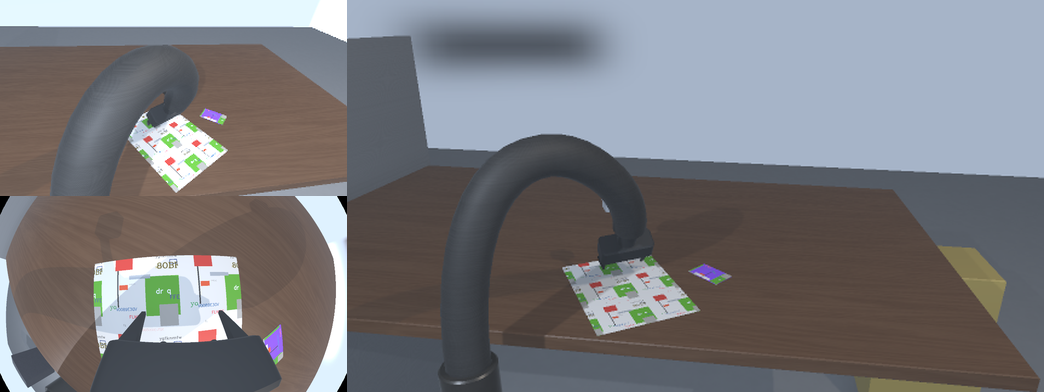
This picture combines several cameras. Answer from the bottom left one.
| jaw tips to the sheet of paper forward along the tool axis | 0.021 m |
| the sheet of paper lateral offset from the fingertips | 0.018 m to the left |
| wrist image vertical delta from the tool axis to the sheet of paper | 0.006 m up |
